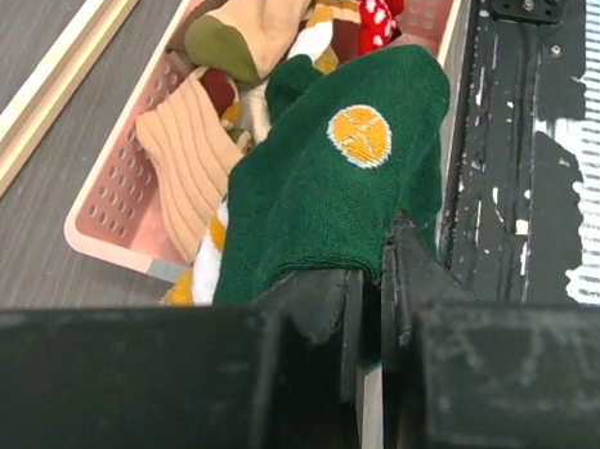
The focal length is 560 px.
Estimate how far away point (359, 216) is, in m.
0.109
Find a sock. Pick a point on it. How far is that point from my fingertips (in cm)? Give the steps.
Where the fingertips would meet: at (371, 217), depth ≈ 14.9 cm
Sock: at (345, 165), depth ≈ 11.5 cm
Forward = object depth - fingertip depth = 11.5 - 14.9 = -3.4 cm
Right of the fingertips ≈ -0.5 cm
Down from the fingertips ≈ -1.5 cm
Total distance = √(forward² + right² + down²) = √((-3.4)² + (-0.5)² + (-1.5)²) = 3.7 cm
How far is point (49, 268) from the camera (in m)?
0.424
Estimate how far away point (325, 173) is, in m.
0.112
